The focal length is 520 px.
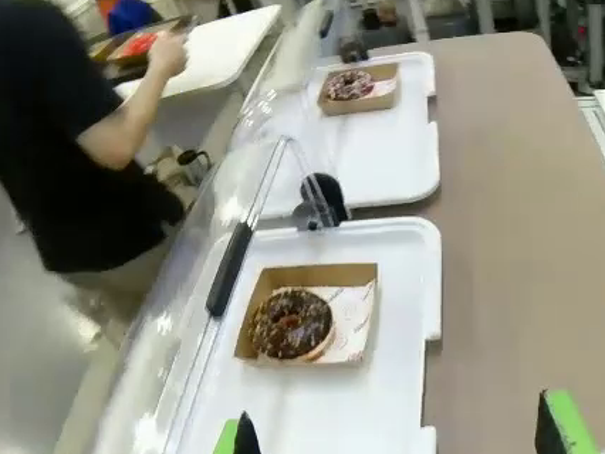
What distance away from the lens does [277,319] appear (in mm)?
548

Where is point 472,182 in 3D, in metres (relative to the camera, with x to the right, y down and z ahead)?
(0.230, -0.063, 0.675)

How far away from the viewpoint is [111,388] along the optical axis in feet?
1.200

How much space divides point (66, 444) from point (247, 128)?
1.635m

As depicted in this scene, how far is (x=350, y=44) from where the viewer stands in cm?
96.9

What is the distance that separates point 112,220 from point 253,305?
1.278ft

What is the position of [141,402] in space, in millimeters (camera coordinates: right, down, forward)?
(-113, 118, 329)

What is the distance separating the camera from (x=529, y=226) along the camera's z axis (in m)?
0.589

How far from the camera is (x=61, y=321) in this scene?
86.03 inches

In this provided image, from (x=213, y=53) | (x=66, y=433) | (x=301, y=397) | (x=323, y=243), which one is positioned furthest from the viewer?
(x=66, y=433)

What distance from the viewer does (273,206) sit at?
0.734 metres

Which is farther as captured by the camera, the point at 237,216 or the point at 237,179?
the point at 237,179

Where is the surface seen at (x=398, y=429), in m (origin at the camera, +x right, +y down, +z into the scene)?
(0.086, 0.185, 0.440)

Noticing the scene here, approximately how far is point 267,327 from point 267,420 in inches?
3.93

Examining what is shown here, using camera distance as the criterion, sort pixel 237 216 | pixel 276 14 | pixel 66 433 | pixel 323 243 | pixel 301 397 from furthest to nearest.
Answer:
pixel 66 433 > pixel 276 14 > pixel 323 243 > pixel 301 397 > pixel 237 216

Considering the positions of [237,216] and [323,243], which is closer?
[237,216]

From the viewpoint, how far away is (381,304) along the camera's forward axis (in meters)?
0.557

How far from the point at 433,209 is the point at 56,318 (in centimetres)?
210.0

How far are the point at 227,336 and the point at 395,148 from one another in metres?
0.385

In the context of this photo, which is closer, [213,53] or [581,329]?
[581,329]

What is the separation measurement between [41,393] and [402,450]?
6.391 ft

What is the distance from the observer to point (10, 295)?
247.6 cm

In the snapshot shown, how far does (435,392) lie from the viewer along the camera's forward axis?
46.7cm
